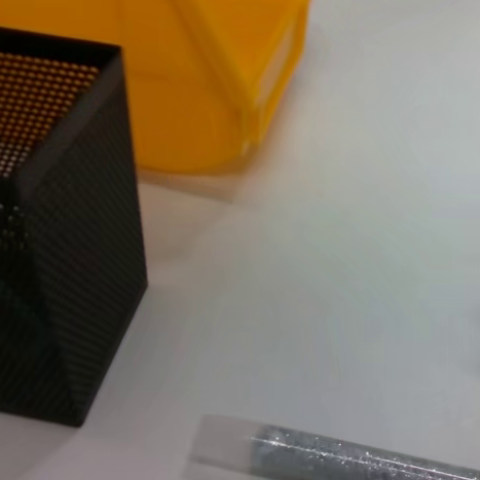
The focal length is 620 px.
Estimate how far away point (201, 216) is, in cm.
30.6
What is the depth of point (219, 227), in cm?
30.1
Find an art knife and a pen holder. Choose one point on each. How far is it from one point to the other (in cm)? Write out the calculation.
Art knife: pixel (360, 460), depth ~ 20.7 cm
Pen holder: pixel (41, 223), depth ~ 16.3 cm
Gap across the image ~ 11.6 cm
Depth gap = 20.7 - 16.3 = 4.4 cm
Straight-line distance = sqrt(gap across the image**2 + depth gap**2) = sqrt(11.6**2 + 4.4**2) = 12.4 cm
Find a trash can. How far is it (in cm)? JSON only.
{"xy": [176, 70], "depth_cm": 27.7}
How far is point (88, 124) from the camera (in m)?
0.180
